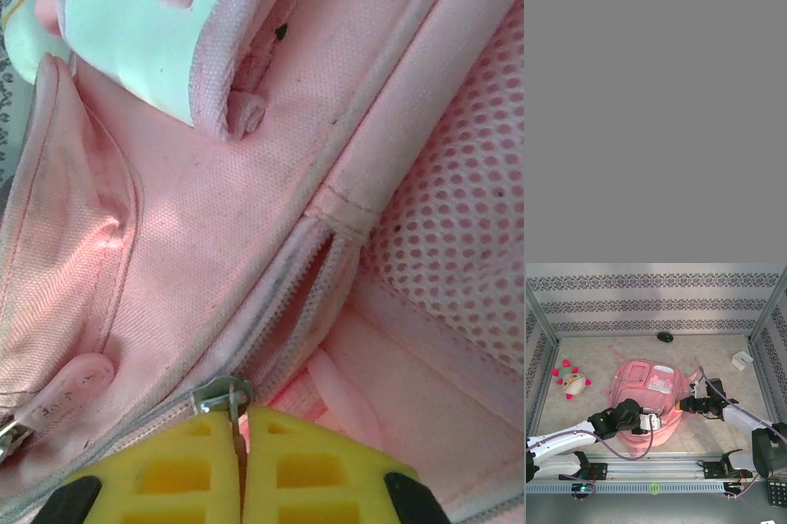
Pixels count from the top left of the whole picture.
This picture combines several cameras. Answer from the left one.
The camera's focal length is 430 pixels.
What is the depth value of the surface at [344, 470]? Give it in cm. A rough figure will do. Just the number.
7

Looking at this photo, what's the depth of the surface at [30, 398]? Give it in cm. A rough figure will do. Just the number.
12

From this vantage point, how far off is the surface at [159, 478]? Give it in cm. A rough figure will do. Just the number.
7

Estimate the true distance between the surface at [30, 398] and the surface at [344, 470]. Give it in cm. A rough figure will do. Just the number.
10

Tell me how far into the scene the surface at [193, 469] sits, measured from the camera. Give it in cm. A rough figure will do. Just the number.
7

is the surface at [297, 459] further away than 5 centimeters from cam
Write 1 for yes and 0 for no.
1

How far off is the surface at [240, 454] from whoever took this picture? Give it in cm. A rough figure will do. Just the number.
7

